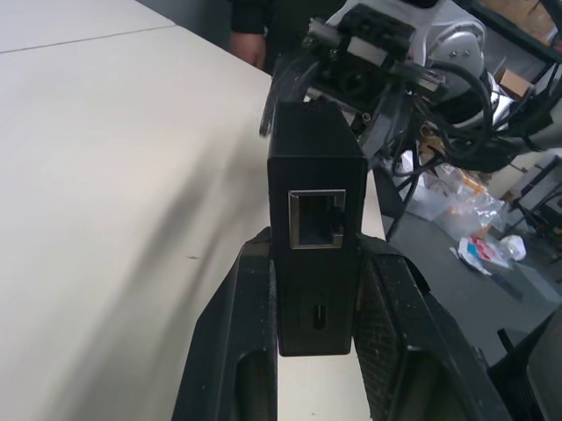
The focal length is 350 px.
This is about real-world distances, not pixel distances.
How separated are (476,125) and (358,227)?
283 mm

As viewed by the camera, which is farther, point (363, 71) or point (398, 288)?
point (363, 71)

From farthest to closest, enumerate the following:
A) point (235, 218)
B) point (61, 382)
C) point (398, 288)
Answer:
point (235, 218)
point (61, 382)
point (398, 288)

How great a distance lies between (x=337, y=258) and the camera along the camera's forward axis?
0.262 feet

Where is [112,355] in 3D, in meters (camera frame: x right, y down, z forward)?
(-0.074, 0.064, 0.152)

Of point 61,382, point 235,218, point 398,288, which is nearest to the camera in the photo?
point 398,288

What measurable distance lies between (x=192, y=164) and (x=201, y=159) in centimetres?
1.5

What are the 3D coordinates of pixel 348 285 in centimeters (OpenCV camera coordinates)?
(1.6, 1.7, 8.2)

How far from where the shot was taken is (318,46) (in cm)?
16.9

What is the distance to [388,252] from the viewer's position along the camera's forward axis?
0.081m

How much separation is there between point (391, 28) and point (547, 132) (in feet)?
0.662

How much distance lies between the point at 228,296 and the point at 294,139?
39 millimetres

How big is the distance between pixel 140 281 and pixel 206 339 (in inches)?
5.49

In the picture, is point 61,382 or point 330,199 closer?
point 330,199

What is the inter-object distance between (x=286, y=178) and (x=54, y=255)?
155 millimetres

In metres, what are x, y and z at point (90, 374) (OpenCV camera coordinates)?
(-0.079, 0.068, 0.143)

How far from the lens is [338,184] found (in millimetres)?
76

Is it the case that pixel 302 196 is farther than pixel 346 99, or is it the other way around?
pixel 346 99

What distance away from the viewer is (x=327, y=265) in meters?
0.081

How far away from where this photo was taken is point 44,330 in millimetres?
147

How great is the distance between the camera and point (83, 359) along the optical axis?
14.5 cm

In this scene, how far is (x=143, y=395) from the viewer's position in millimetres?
146

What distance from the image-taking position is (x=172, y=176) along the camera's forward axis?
270mm
